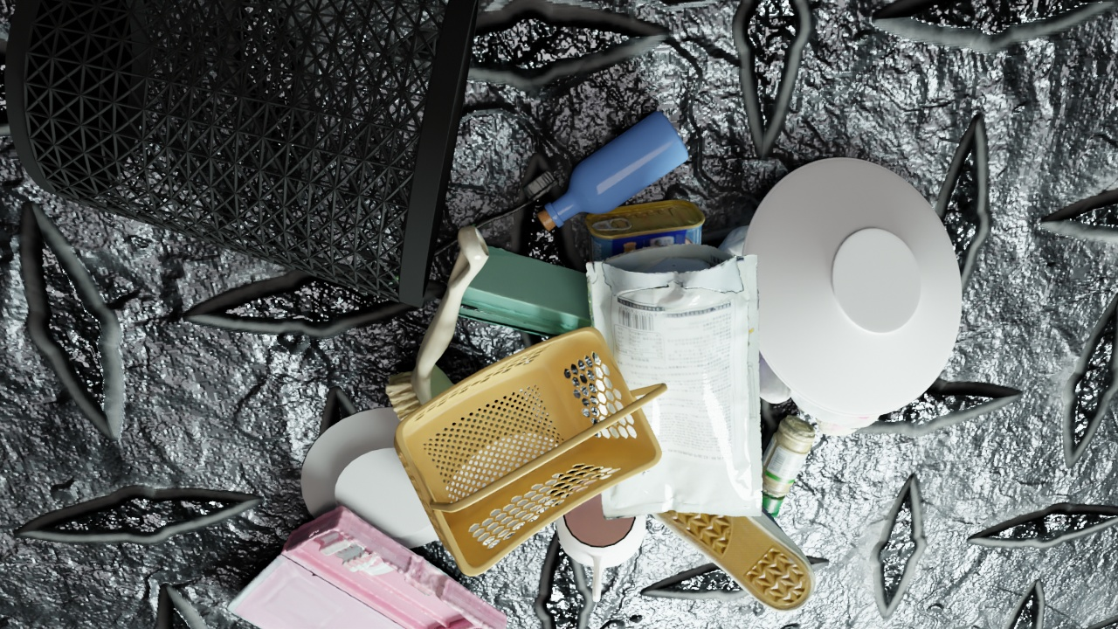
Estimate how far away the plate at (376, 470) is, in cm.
78.2
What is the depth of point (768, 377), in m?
0.690
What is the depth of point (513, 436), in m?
0.546
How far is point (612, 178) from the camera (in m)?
0.640
